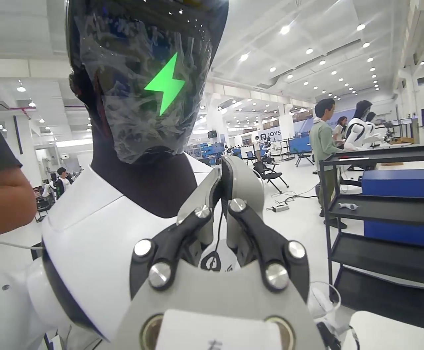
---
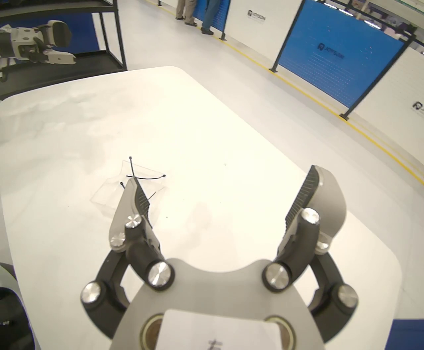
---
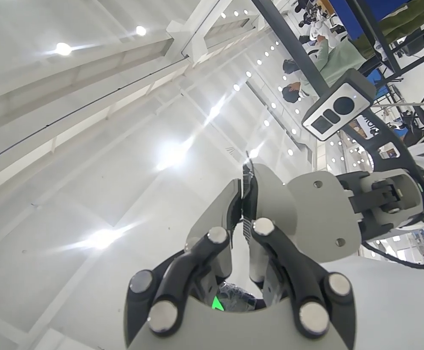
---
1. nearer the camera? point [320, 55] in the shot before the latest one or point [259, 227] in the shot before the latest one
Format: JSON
{"result": "point [259, 227] in the shot before the latest one"}
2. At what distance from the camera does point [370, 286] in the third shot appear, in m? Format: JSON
{"result_m": 0.311}
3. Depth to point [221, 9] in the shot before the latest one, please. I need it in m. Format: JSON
{"result_m": 3.040}
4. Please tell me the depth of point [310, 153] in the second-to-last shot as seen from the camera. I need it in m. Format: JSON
{"result_m": 1.713}
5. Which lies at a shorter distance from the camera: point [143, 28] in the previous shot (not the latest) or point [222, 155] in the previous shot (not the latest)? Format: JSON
{"result": "point [222, 155] in the previous shot (not the latest)"}
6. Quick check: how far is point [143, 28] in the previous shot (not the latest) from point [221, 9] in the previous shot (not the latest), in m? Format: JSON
{"result_m": 1.606}
